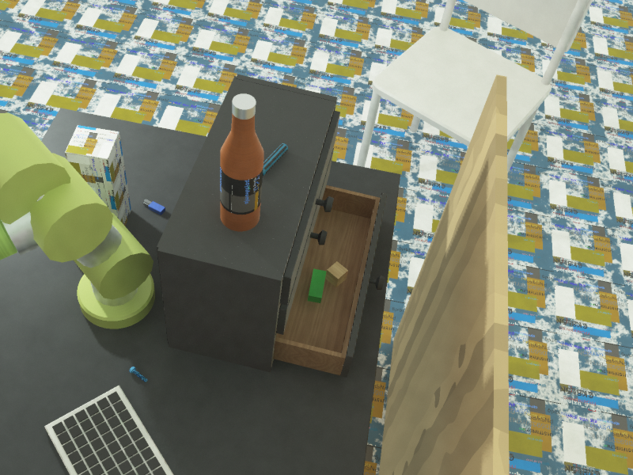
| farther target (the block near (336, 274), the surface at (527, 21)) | The surface at (527, 21). |
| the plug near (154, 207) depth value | 143 cm. |
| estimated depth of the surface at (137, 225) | 141 cm. |
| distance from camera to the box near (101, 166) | 124 cm. |
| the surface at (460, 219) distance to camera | 143 cm. |
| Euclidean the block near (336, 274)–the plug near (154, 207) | 40 cm. |
